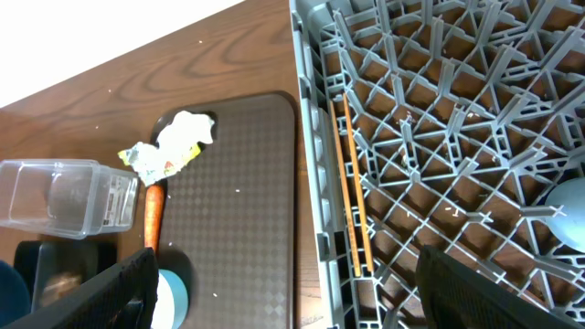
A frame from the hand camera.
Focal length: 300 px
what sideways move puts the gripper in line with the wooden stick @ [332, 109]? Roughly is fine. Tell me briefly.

About 6cm to the right, I think.

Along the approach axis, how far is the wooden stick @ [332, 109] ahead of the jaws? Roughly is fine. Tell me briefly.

35cm forward.

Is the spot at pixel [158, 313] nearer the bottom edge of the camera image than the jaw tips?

Yes.

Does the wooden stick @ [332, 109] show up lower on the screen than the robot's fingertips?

No.

